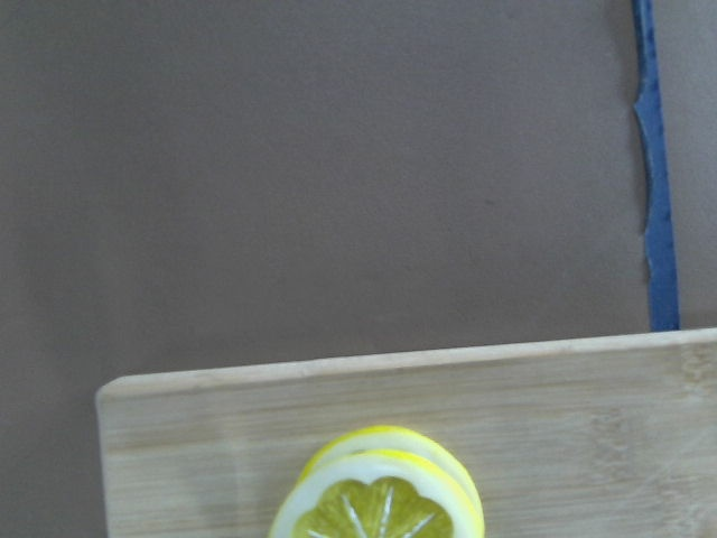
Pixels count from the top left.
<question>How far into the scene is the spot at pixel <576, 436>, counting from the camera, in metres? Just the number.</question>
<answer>0.160</answer>
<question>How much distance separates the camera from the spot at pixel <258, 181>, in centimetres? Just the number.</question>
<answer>17.5</answer>
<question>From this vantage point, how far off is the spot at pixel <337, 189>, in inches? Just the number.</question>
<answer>6.9</answer>
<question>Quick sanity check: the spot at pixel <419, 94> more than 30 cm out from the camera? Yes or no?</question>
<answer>No.</answer>
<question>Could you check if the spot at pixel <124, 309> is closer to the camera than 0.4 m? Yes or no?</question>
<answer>Yes.</answer>
